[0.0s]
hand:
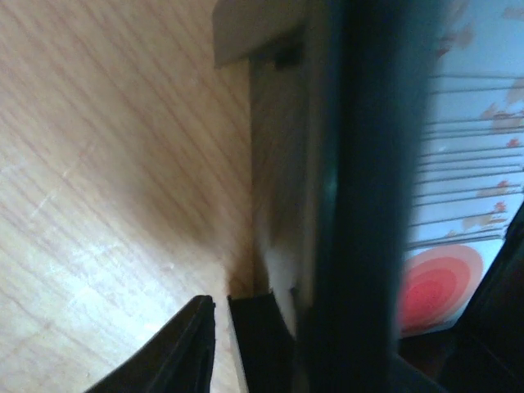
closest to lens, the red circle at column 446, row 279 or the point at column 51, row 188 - the point at column 51, row 188
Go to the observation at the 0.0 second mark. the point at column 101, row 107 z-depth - 9.0 cm
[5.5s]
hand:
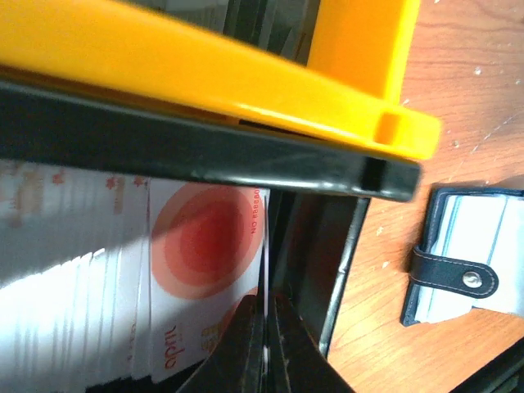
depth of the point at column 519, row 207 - 24.7 cm
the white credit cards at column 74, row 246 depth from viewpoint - 10.2 cm
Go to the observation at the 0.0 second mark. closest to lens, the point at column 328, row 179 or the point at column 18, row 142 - the point at column 328, row 179
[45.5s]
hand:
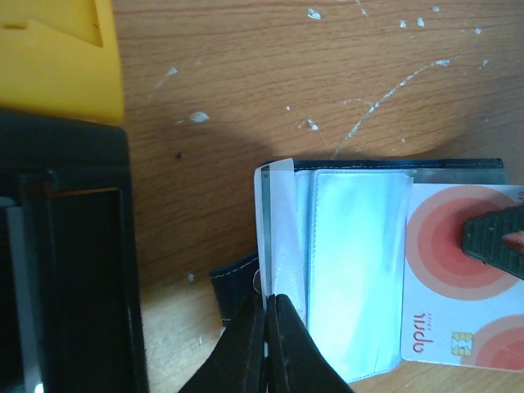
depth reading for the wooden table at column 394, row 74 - 15.6 cm
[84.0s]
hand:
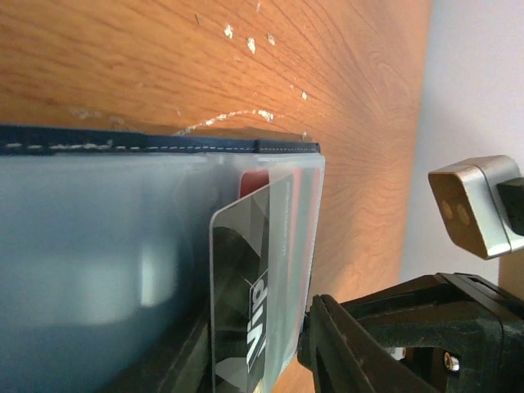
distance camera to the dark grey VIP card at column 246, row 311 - 9.8 cm
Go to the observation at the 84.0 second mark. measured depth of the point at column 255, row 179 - 10.8 cm
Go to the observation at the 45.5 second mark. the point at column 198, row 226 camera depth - 12.1 cm
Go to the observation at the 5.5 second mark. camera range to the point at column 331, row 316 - 12.6 cm
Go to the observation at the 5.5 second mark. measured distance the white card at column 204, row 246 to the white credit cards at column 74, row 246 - 4.5 cm
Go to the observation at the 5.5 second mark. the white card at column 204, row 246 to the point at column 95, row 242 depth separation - 2.2 cm
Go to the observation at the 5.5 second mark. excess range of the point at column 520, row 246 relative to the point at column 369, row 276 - 4.5 cm
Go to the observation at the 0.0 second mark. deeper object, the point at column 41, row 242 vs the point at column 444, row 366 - the point at column 444, row 366
